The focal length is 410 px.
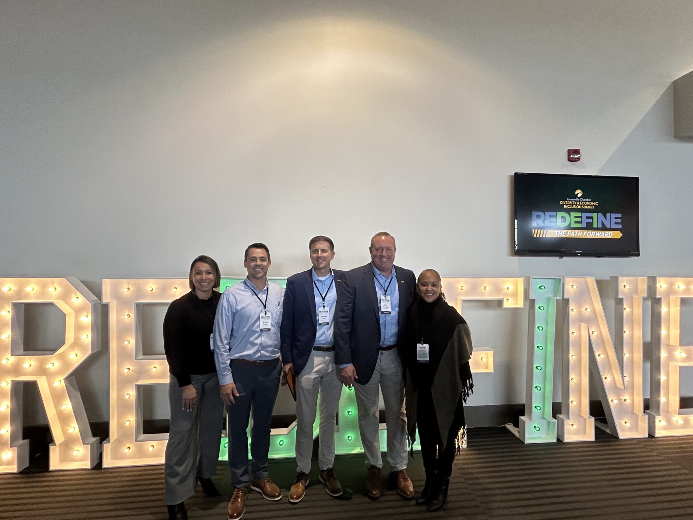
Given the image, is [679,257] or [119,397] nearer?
[119,397]

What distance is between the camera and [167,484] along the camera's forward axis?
2333 millimetres

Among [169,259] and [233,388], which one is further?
[169,259]

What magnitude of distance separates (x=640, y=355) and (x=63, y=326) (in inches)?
193

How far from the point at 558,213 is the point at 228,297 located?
10.1ft

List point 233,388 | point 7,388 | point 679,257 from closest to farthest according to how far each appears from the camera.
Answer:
point 233,388, point 7,388, point 679,257

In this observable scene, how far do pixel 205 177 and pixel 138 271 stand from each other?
96 cm

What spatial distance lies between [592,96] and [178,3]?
3.88m

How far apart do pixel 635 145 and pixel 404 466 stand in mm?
3707

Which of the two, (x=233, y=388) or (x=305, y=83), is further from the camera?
(x=305, y=83)

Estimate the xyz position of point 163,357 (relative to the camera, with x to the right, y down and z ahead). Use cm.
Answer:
(-138, 74, 312)

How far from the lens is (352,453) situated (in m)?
3.21

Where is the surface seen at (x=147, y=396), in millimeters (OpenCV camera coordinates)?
(-1669, 1145, 3474)

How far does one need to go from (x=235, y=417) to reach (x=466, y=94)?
330 cm

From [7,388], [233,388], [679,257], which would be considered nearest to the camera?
[233,388]

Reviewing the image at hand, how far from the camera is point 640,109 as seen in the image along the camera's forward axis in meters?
3.90

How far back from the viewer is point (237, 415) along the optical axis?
97.5 inches

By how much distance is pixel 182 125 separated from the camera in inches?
139

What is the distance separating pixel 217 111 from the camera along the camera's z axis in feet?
11.7

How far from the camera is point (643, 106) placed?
390cm

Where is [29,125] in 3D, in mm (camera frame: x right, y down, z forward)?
(-2583, -1096, 3422)

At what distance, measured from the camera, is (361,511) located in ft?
7.90

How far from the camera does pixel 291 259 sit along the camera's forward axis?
355 cm
